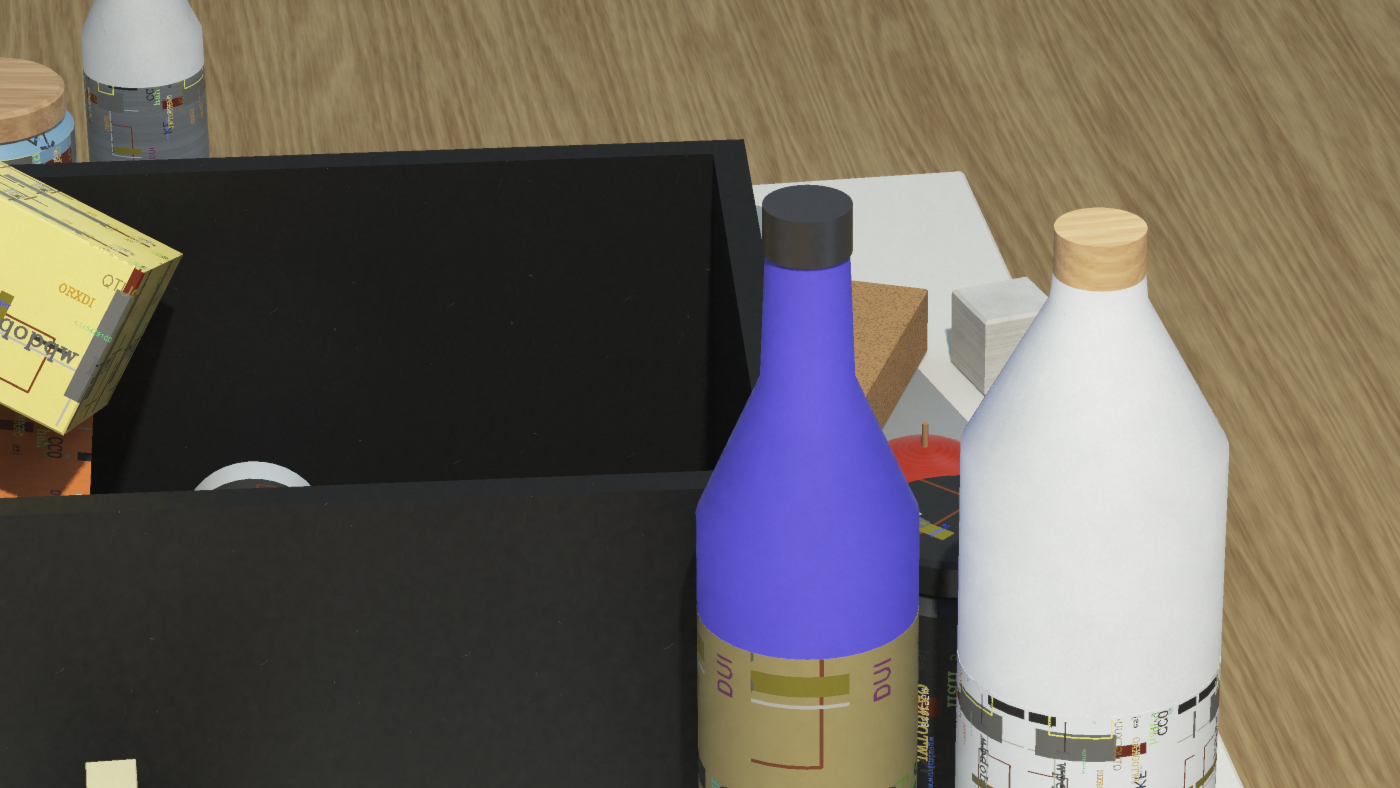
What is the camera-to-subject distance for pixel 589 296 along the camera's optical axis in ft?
6.752

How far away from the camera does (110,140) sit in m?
2.306

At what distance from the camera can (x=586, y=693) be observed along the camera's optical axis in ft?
5.939

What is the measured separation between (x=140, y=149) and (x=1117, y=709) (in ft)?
2.557

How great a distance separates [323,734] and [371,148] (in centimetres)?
251.3

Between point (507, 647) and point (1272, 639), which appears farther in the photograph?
point (1272, 639)

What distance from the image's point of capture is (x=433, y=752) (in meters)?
1.817

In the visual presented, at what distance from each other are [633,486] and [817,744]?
0.392 feet

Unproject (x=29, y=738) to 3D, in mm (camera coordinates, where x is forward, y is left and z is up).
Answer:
(1804, 237, -122)

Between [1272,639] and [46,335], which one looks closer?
[46,335]

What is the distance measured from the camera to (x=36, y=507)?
176.9 cm

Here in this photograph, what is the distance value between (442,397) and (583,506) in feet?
1.007

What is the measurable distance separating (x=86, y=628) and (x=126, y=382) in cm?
29.0

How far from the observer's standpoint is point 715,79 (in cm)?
442.3

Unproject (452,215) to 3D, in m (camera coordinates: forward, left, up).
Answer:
(2.038, 0.099, 0.071)

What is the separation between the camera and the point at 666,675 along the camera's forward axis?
1.809 m

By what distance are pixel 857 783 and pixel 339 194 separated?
41.4cm

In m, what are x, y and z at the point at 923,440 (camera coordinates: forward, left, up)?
(2.037, -0.089, -0.019)

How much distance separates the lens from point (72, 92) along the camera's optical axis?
4.412 m

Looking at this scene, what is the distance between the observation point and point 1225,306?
13.146ft
